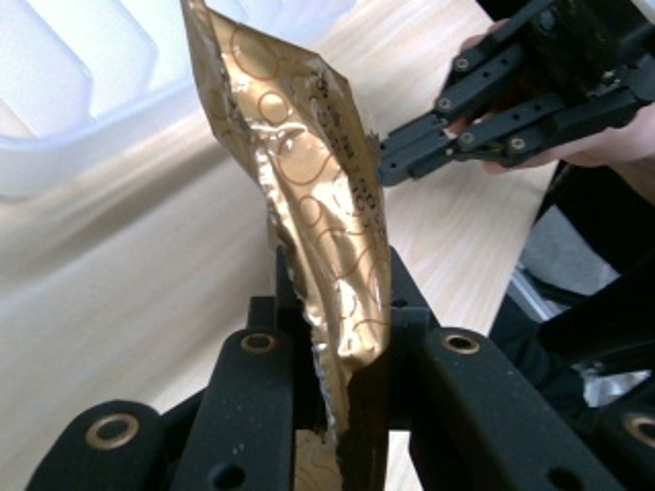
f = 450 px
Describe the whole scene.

A shiny gold packet with circle patterns is held between black jaws over a light wood-grain table. A translucent plastic container sits at the top left, and a second black gripper reaches in from the right with a person's hand by it. Beyond the table's edge, the area on the right is mostly dark.

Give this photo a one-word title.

Gripper

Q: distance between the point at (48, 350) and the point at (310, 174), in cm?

I get 13.4 centimeters.

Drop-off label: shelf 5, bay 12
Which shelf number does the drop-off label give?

The label gives shelf 5.

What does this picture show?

A black gripper holds a shiny gold wrapper above a pale wooden table, with another black gripper nearby.

